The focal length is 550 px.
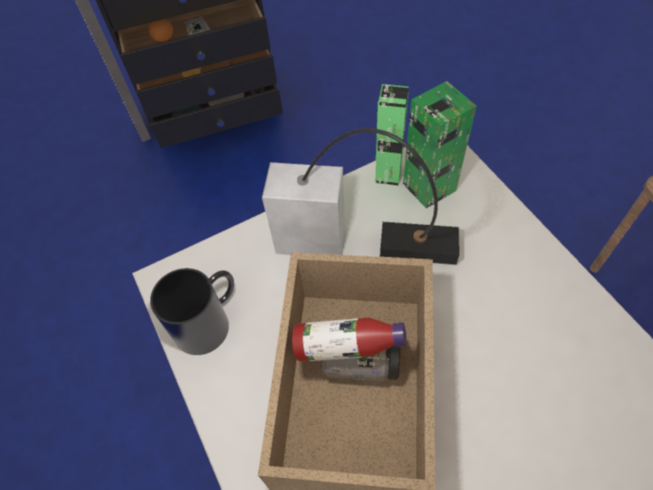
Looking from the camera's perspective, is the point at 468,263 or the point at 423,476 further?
the point at 468,263

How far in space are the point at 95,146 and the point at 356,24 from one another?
1.347 meters

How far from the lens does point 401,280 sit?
2.647 feet

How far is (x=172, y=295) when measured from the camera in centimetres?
82.6

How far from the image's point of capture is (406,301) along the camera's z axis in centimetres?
86.2

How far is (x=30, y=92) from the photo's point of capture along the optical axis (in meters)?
2.540

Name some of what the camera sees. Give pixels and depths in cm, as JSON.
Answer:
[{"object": "mug", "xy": [186, 303], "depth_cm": 86.6}, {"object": "box", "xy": [395, 125], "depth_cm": 87.2}, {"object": "bottle", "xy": [345, 339], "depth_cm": 69.9}]

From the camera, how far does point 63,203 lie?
2.176 metres

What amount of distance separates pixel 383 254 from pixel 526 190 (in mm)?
1387

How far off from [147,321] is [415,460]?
1.352m

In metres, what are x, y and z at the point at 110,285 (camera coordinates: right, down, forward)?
(-0.767, 0.144, 1.963)

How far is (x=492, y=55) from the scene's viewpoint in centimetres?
251.6

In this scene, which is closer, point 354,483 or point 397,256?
point 354,483

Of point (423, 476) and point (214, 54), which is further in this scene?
point (214, 54)

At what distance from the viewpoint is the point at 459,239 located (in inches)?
35.07

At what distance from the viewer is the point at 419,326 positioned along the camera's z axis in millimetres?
791

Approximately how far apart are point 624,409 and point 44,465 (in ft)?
5.194

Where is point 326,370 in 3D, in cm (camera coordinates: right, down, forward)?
(-0.1, 17.3, 76.1)
